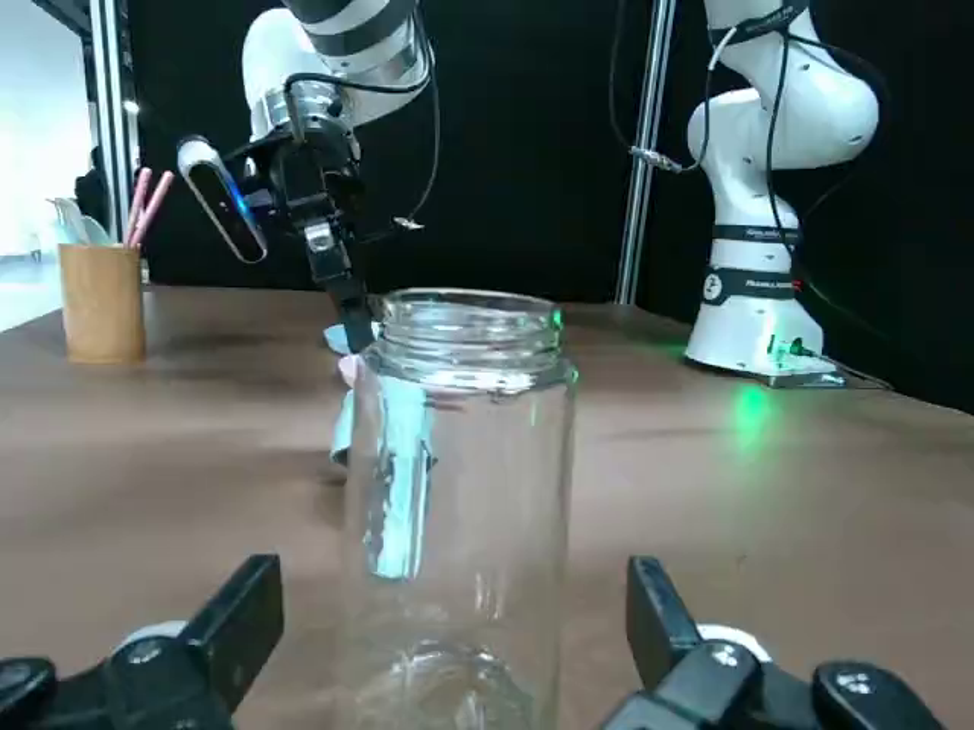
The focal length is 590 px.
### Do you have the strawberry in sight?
no

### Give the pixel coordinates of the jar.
(466, 504)

